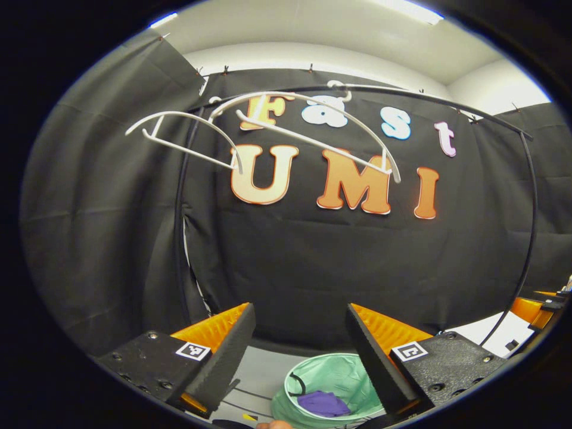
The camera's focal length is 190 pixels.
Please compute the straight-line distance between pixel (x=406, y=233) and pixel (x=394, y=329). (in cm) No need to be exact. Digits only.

81

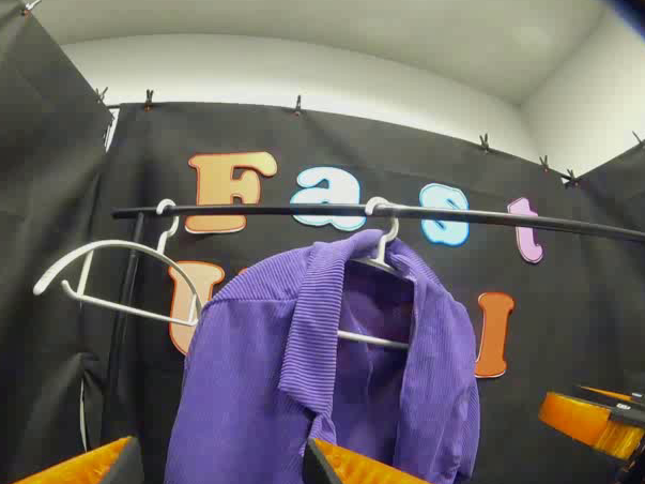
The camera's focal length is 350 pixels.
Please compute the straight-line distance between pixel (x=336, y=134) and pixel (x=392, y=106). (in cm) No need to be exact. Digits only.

153

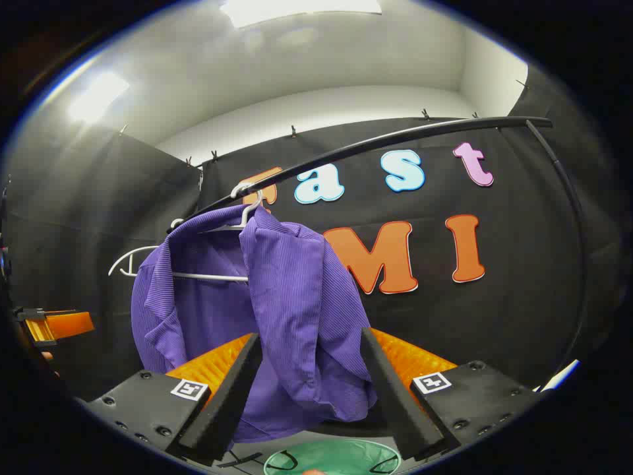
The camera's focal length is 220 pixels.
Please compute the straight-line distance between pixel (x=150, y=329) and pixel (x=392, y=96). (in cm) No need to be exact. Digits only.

263

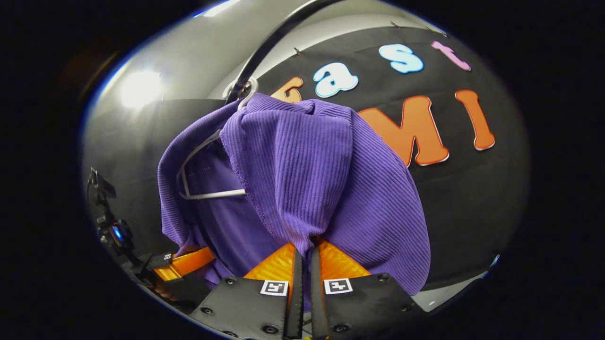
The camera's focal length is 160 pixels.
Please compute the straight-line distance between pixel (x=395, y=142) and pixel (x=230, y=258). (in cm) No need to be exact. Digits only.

66

